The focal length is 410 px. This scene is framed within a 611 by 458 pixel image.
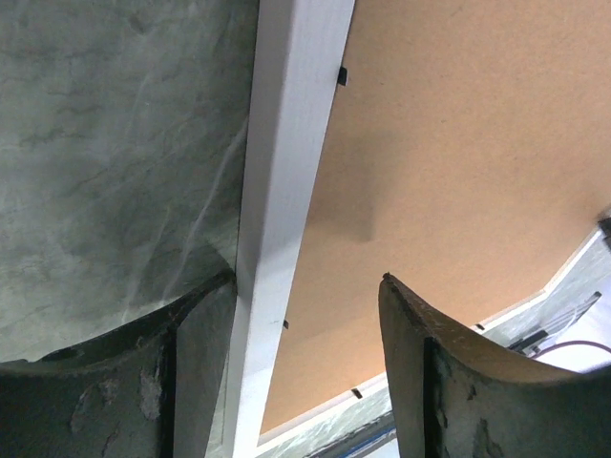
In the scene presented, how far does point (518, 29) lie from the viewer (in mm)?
126

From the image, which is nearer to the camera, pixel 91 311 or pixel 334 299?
pixel 91 311

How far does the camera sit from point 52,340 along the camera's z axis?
0.128m

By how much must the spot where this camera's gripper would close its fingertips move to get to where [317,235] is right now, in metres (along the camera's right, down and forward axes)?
(0.004, -0.016, -0.004)

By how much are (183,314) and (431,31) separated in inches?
3.86

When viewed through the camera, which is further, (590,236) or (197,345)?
(590,236)

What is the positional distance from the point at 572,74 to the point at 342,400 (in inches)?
9.00

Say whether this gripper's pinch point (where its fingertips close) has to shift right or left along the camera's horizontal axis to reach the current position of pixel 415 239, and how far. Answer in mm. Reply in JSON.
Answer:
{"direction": "right", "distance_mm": 50}

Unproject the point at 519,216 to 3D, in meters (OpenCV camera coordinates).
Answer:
(0.124, -0.007, 0.233)

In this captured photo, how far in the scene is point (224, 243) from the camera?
5.49 inches

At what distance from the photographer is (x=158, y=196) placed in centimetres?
11.4

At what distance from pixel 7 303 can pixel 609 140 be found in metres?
0.288

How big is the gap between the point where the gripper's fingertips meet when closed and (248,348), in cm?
3.9

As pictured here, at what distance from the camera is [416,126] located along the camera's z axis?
0.134m

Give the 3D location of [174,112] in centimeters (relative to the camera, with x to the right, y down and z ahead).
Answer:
(-3.2, -2.8, 10.1)

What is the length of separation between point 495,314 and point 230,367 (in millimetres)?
257

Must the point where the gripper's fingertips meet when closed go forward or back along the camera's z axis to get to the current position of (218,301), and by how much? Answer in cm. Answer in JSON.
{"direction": "back", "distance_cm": 2.4}

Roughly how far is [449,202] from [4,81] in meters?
0.157

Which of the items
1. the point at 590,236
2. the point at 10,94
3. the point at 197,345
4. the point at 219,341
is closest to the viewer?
the point at 10,94

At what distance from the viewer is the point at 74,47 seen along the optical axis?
0.082 metres

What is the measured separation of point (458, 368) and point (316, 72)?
71mm

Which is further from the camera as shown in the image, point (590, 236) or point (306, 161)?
point (590, 236)

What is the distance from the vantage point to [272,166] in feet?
0.358

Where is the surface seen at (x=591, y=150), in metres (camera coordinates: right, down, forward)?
(0.160, -0.044, 0.222)

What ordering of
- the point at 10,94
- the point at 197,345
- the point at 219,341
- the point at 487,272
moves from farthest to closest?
the point at 487,272, the point at 219,341, the point at 197,345, the point at 10,94

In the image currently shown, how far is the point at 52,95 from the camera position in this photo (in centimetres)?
8.5

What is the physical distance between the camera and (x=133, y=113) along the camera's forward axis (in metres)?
0.096
